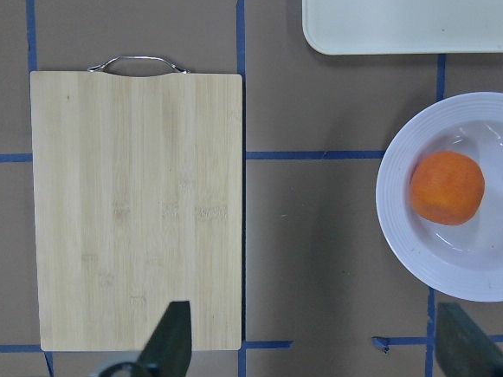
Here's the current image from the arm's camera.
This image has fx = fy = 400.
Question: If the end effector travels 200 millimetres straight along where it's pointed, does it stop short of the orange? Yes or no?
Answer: Yes

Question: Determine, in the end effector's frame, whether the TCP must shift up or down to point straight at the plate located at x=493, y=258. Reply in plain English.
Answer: Move the gripper down.

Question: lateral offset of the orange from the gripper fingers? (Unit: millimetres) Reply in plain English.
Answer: About 171 millimetres to the right, I think.

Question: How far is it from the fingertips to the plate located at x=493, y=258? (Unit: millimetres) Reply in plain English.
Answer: 417 millimetres from the fingertips.

